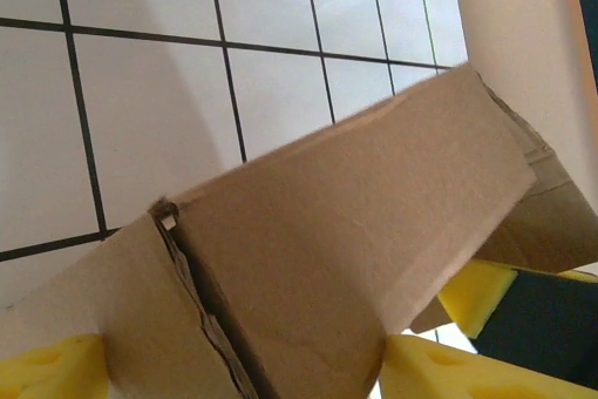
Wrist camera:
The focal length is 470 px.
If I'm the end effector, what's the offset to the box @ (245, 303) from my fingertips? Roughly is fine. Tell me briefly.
To get to the box @ (245, 303): 0.00 metres right, 0.02 metres up and 0.01 metres back.
